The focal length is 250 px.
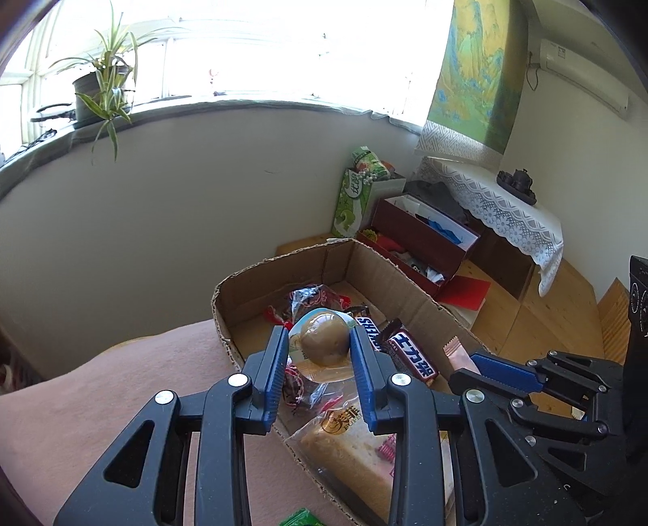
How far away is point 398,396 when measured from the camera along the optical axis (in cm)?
7.2

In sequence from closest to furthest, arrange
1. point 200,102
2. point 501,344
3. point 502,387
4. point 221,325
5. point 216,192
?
point 502,387 < point 221,325 < point 200,102 < point 216,192 < point 501,344

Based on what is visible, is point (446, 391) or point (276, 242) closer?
point (446, 391)

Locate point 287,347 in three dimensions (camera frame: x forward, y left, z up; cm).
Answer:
(11.2, 1.5, -3.7)

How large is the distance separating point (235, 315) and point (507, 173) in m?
1.313

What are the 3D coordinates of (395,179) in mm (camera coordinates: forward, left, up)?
(747, -247, 290)

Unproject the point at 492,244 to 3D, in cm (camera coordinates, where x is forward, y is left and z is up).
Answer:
(107.2, -90.7, 12.5)

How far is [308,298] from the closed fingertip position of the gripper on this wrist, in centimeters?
9.7

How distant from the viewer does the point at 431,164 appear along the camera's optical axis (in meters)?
0.935

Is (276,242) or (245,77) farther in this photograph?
(245,77)

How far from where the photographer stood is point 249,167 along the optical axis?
55.3 centimetres

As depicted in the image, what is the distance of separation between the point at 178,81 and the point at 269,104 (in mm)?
783

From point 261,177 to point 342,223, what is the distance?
33.7 centimetres

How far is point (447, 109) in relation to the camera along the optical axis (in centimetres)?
78.8

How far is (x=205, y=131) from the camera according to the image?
0.431 meters

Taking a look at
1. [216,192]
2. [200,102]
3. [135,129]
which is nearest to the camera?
[135,129]

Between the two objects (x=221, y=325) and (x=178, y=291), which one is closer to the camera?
(x=221, y=325)

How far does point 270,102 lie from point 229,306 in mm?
486

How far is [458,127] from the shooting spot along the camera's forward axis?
35.97 inches

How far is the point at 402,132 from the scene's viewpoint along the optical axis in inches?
30.82

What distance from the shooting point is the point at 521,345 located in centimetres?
59.2

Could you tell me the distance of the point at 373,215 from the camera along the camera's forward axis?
0.772 m

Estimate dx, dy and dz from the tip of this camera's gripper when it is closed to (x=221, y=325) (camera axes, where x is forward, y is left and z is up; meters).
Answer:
(0.047, 0.075, -0.009)

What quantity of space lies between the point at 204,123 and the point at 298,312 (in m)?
0.456

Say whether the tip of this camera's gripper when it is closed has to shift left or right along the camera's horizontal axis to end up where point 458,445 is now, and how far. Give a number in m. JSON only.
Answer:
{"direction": "right", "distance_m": 0.043}

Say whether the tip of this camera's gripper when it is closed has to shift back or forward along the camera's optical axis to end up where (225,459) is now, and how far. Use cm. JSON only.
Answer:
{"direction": "back", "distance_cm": 8.6}

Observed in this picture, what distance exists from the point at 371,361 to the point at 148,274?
63.2 centimetres
